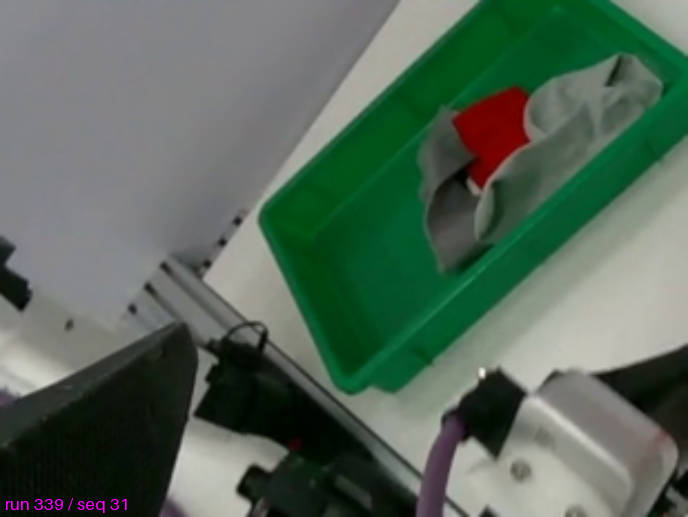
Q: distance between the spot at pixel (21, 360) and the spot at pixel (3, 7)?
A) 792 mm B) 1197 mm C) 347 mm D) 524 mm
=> D
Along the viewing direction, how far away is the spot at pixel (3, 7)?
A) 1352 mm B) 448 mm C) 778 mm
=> C
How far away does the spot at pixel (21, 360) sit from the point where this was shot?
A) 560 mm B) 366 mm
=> B
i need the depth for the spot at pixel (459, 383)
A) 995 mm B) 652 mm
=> B
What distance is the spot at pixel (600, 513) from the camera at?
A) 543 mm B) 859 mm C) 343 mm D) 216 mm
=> D
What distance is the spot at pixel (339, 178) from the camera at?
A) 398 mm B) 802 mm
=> B
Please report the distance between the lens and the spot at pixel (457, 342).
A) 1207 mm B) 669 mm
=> B
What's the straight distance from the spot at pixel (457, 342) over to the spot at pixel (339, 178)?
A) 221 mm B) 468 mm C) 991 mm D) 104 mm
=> A
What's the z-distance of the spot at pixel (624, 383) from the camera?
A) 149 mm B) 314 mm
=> B
